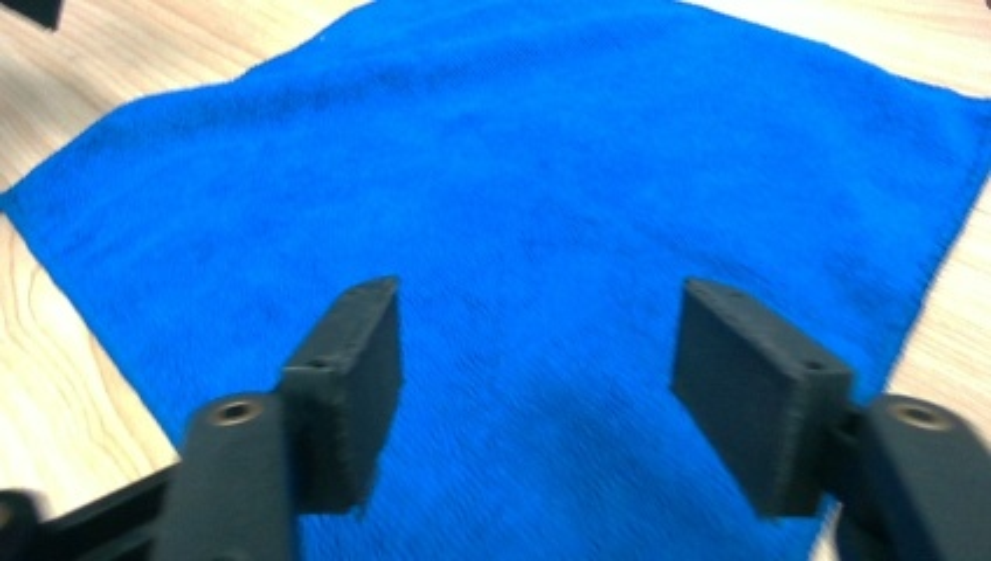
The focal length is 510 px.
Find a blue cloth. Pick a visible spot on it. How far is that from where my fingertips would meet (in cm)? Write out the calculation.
Where the fingertips would meet: pixel (534, 319), depth ≈ 11.2 cm
Blue cloth: pixel (541, 155), depth ≈ 20.2 cm
Ahead = object depth - fingertip depth = 20.2 - 11.2 = 9.0 cm
Right of the fingertips ≈ 1.0 cm
Down from the fingertips ≈ -5.9 cm
Total distance = √(ahead² + right² + down²) = √(9.0² + 1.0² + (-5.9)²) = 10.8 cm
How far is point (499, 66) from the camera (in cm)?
24.1
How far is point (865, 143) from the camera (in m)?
0.194
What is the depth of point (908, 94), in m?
0.209
